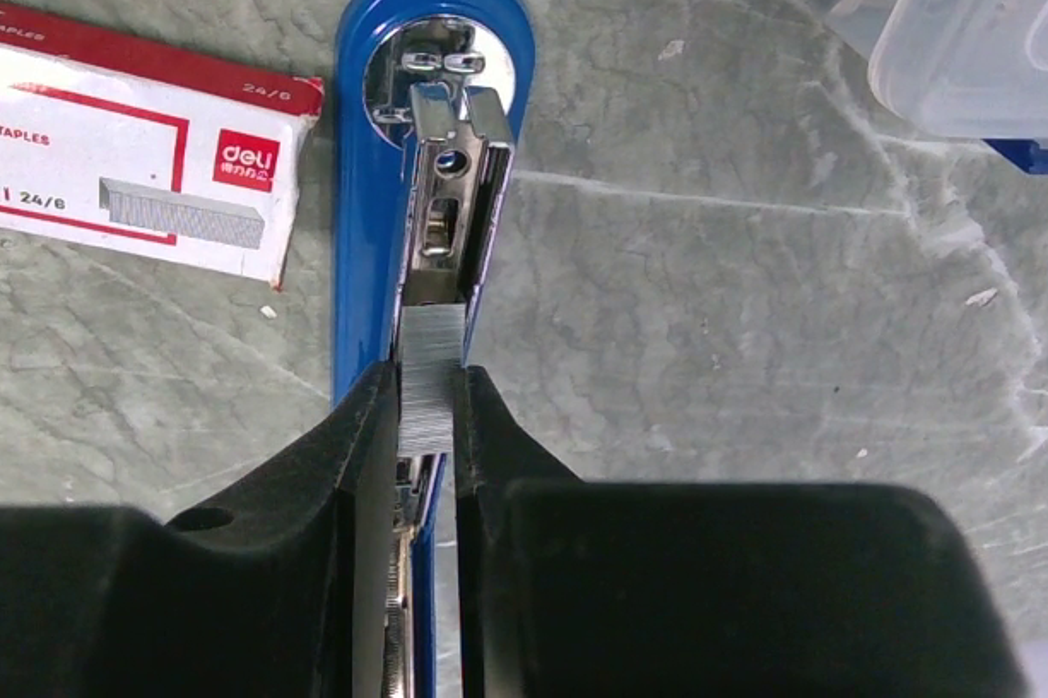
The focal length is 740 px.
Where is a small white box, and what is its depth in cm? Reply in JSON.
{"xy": [69, 132], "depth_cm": 12.0}
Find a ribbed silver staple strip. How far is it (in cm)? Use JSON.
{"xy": [431, 322], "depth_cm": 13.4}
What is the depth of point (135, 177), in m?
0.126
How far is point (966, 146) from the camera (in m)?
0.177
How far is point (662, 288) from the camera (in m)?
0.194
